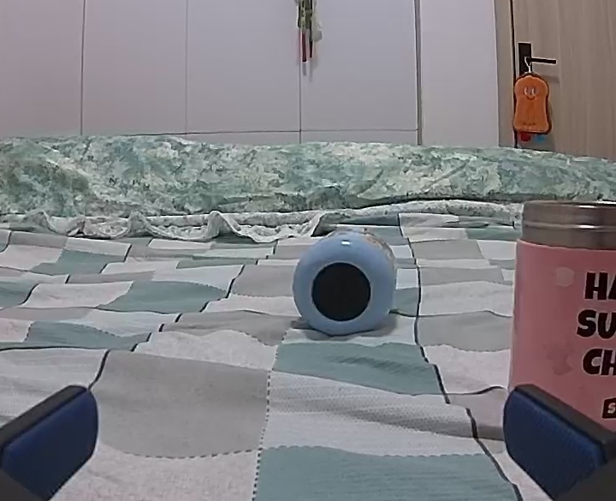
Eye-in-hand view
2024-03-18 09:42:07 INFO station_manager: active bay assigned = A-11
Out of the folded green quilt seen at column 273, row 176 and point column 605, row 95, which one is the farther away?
point column 605, row 95
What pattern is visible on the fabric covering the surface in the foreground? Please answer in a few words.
A patchwork of checked blocks
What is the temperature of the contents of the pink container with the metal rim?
The temperature of its contents cannot be determined from the photo.
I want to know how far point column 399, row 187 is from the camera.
116.1 centimetres
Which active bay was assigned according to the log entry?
The active bay assigned was A-11.
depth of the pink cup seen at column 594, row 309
26.6 centimetres
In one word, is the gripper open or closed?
Open
